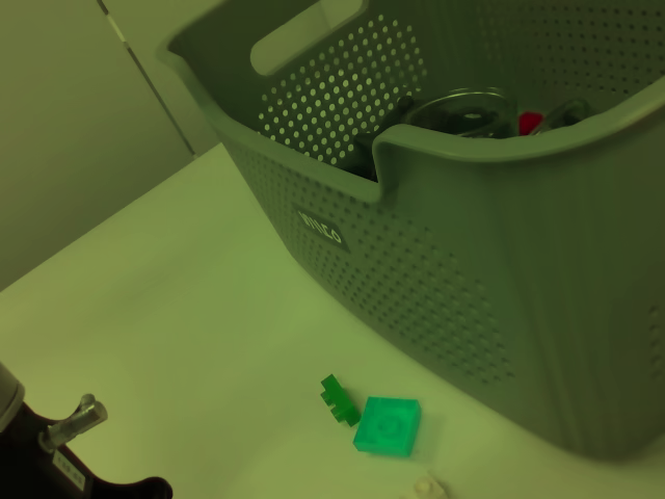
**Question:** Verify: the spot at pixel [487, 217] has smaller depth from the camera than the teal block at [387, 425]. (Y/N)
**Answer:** Y.

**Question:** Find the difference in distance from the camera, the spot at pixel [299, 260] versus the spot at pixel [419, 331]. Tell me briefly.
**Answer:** The gap is 14.6 cm.

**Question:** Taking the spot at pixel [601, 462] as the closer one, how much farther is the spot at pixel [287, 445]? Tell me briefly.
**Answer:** I'd say 7.9 cm.

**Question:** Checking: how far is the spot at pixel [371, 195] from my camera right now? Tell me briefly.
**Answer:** That's 26.0 cm.

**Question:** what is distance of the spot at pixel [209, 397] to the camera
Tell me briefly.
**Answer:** The camera is 44.6 cm from the spot at pixel [209, 397].

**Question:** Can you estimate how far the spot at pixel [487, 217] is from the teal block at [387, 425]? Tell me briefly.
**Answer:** 18.3 cm

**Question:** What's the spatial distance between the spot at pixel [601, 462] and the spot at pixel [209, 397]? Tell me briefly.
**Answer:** Somewhere around 25.8 cm.

